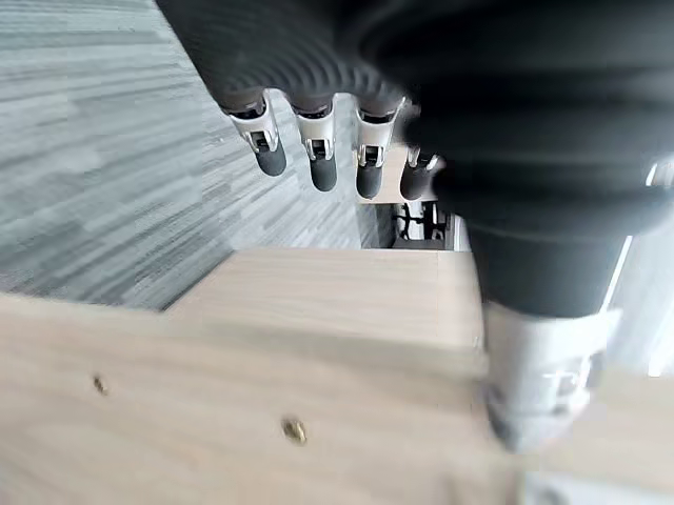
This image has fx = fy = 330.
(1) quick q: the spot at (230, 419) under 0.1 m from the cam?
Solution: No.
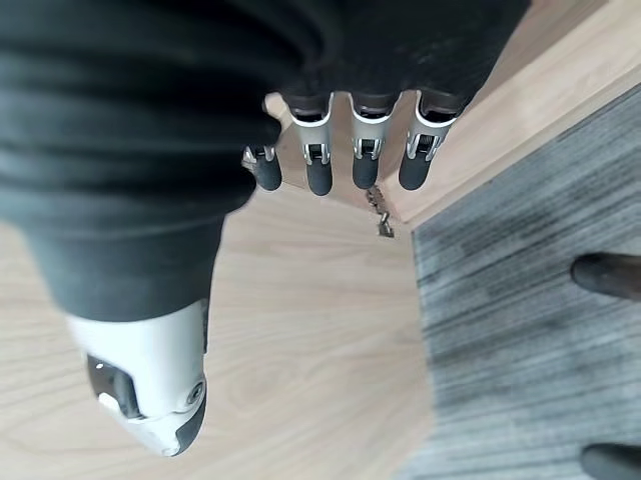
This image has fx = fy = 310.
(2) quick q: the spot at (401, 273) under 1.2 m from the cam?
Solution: Yes.
